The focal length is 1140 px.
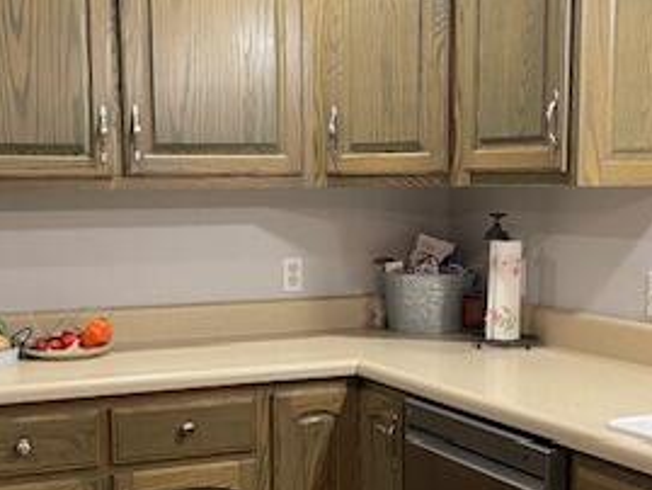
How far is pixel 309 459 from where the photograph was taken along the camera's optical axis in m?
2.89

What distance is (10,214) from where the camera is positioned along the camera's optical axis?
3170 millimetres

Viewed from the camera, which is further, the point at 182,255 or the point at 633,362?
the point at 182,255

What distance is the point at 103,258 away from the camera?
3.28 m

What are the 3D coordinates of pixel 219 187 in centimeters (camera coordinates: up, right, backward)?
(16, -30, -320)

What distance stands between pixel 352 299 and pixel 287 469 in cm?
83

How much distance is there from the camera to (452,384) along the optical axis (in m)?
2.55

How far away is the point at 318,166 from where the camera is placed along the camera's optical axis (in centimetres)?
321

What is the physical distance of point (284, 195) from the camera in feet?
11.5

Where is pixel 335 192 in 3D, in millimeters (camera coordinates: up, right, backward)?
(159, 29, -3570)

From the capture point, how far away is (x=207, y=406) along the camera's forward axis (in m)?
2.78

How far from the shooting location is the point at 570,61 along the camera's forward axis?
265 centimetres

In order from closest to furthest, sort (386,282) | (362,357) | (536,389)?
(536,389) → (362,357) → (386,282)

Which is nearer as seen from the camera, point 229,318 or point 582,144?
point 582,144

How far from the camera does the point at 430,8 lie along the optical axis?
3.10m

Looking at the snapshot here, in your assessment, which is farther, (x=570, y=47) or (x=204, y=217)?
(x=204, y=217)

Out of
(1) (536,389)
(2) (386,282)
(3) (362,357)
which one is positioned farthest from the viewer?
(2) (386,282)

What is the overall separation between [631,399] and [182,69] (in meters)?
1.44

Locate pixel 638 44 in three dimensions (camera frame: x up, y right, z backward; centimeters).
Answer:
(46, 72, -270)

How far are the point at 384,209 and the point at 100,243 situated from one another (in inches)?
36.1

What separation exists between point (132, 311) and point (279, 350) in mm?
477

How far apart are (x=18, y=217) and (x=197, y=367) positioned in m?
0.75

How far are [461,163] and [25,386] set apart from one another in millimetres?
1277
